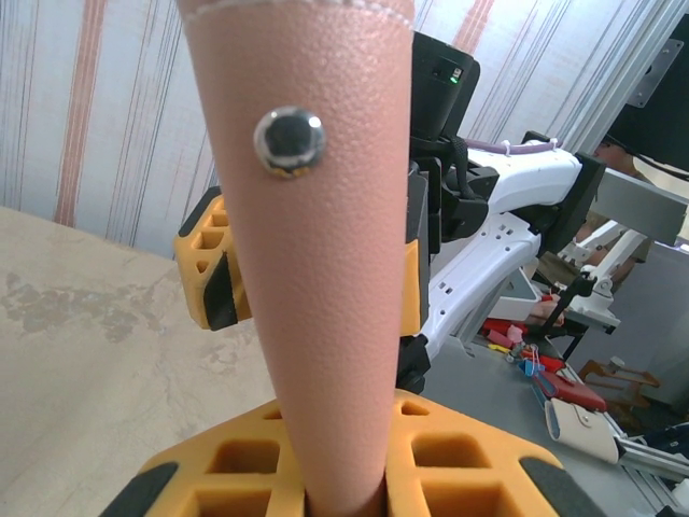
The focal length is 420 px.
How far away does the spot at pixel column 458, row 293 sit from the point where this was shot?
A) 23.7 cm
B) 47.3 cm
B)
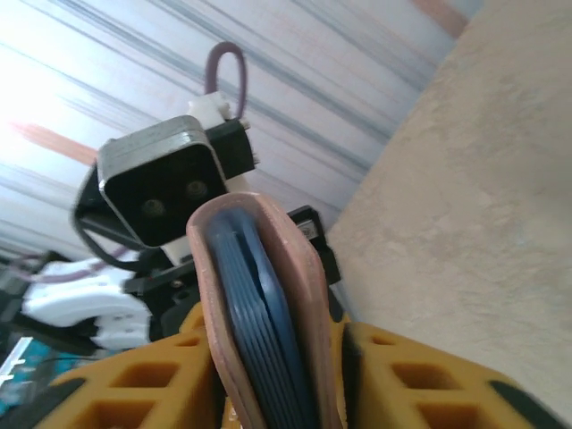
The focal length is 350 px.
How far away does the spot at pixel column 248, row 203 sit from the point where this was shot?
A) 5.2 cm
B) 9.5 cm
B)
